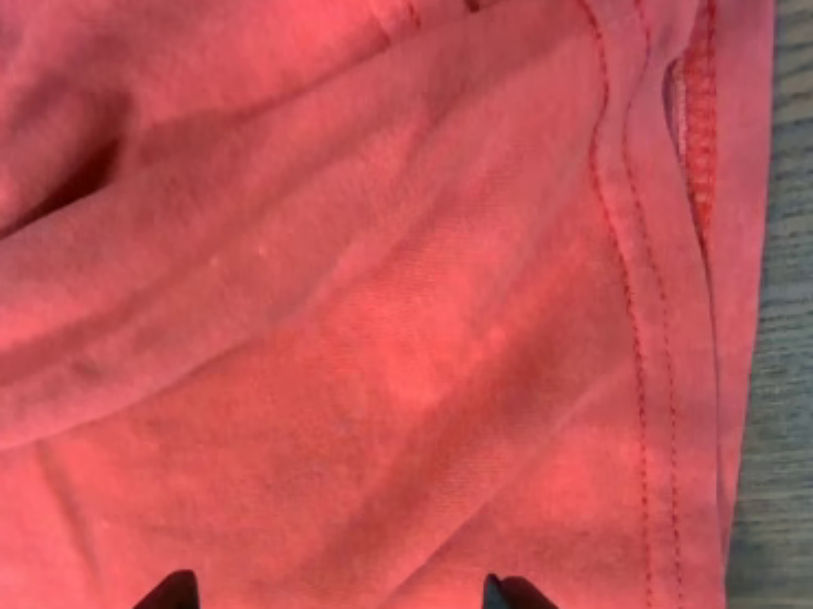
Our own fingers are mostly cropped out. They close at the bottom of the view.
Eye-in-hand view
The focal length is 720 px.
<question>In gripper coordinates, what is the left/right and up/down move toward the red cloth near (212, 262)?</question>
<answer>Left by 3.0 centimeters, up by 2.6 centimeters.</answer>
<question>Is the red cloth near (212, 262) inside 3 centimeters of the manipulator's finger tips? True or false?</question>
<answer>False.</answer>
